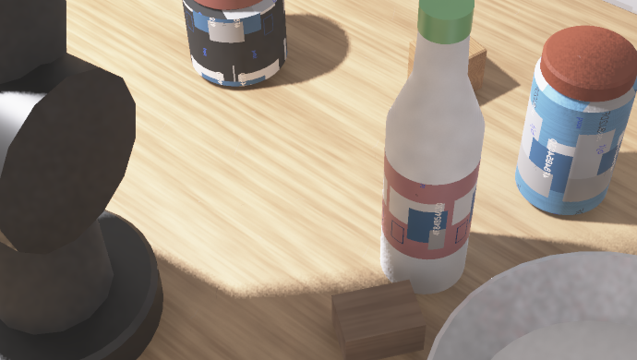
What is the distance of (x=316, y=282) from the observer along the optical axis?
2.342ft

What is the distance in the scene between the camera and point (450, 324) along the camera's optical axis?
2.085 ft

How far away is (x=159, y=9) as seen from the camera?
0.916m

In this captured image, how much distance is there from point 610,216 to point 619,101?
0.375 feet

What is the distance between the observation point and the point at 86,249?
0.620 m

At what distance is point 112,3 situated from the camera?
36.38 inches

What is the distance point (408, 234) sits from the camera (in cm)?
66.1

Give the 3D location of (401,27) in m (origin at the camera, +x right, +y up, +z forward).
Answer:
(0.072, 0.134, 0.893)

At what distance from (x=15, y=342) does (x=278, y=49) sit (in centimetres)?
32.6

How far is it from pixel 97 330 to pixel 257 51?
27.6 cm

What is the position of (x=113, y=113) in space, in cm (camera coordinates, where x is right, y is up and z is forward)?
(-11.3, 3.7, 55.6)

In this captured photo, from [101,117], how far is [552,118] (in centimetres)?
30.4

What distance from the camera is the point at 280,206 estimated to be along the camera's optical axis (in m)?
0.760

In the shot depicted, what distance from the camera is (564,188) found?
721 millimetres

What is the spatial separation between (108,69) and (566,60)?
0.394 m

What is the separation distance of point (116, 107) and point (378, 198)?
0.866 ft

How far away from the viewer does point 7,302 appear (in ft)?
2.053

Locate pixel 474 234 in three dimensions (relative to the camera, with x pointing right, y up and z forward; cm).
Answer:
(11.3, -3.9, 73.9)
